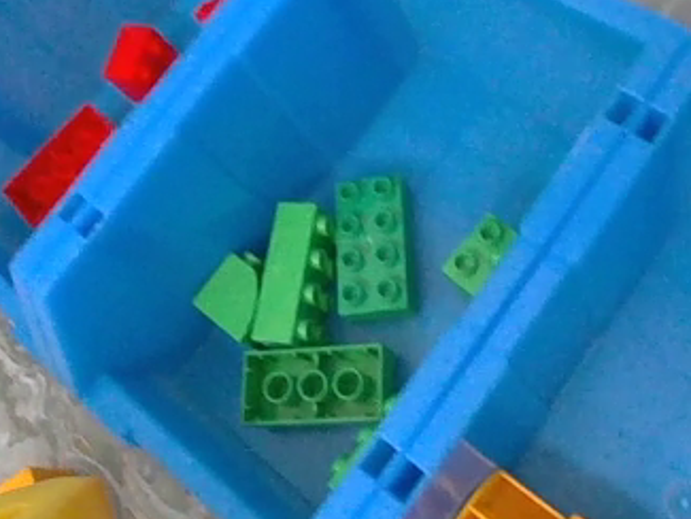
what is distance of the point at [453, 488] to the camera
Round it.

approximately 11 in

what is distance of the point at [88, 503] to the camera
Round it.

approximately 4 in

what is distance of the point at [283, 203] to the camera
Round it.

approximately 15 in

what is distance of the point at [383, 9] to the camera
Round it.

approximately 14 in

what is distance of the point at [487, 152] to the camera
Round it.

approximately 15 in

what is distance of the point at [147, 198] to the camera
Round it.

approximately 13 in

